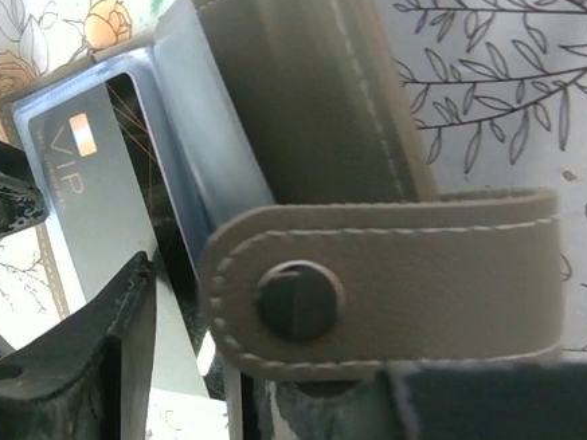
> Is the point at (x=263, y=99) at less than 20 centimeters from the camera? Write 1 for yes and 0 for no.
1
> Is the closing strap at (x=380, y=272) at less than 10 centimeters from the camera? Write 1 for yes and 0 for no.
1
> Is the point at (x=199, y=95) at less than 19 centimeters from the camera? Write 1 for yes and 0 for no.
1
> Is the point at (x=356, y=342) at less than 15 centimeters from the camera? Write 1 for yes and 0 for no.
1
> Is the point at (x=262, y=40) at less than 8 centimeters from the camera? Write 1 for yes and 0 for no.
0
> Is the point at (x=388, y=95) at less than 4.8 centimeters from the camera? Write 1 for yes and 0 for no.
0
